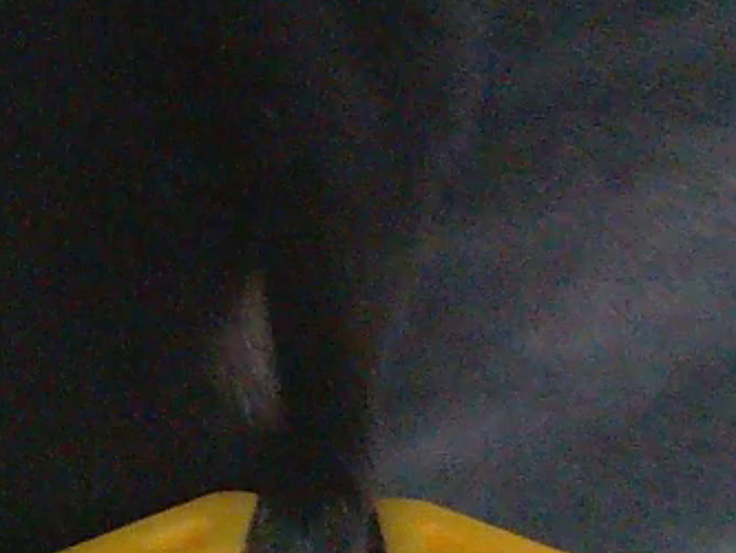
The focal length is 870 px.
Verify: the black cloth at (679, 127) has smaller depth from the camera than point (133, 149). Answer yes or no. no
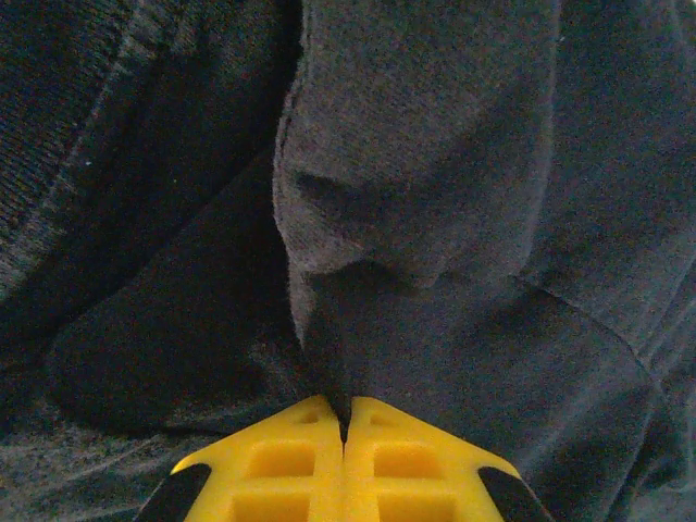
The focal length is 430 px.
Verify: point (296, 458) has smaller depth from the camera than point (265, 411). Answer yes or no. yes
